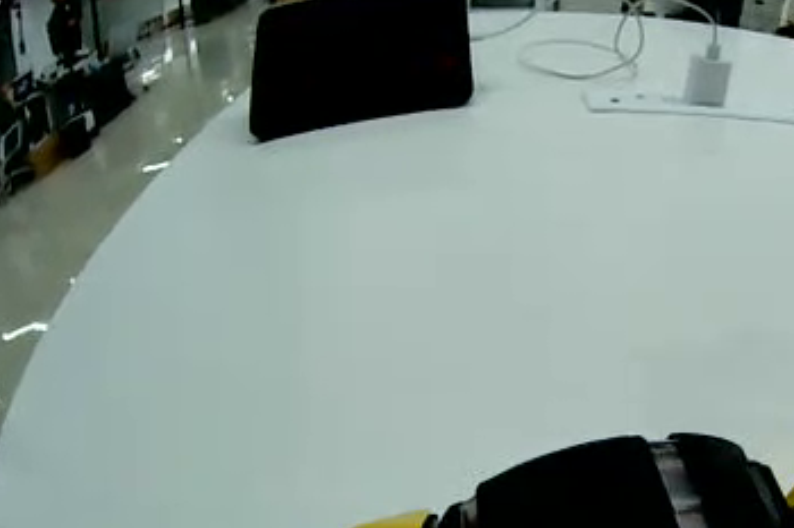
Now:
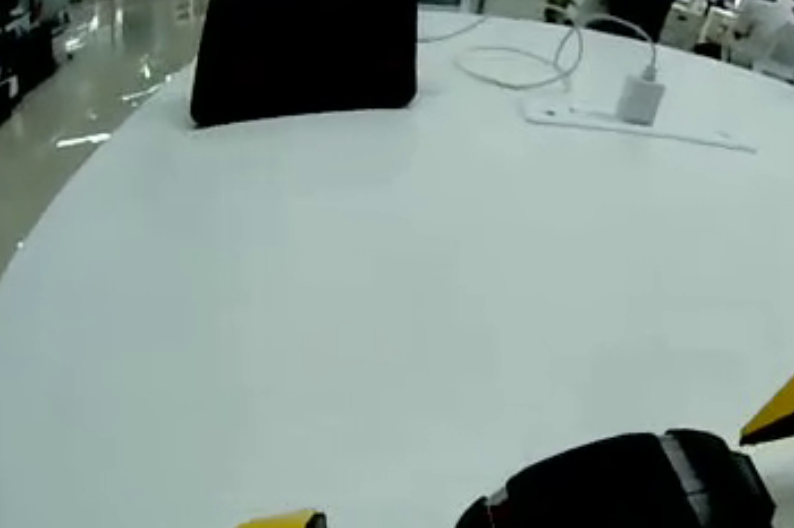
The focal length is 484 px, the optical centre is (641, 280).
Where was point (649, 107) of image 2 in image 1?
[718, 88]
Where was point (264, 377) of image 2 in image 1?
[304, 377]
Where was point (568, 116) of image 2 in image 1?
[634, 103]
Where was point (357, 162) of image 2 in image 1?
[412, 162]
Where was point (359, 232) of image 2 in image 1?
[410, 231]
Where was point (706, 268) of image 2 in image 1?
[778, 251]
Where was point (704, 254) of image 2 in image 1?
[776, 237]
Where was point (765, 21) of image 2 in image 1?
out of view
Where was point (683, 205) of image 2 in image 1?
[756, 185]
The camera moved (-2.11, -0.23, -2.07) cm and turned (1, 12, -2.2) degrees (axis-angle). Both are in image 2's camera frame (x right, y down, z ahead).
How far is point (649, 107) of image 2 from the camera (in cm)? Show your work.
Match in image 1: (718, 88)
Lens distortion: too large to triangulate
Depth by eye ≈ 51.8 cm
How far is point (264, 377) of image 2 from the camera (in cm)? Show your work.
Match in image 1: (304, 377)
Lens distortion: too large to triangulate
Depth by eye ≈ 15.9 cm
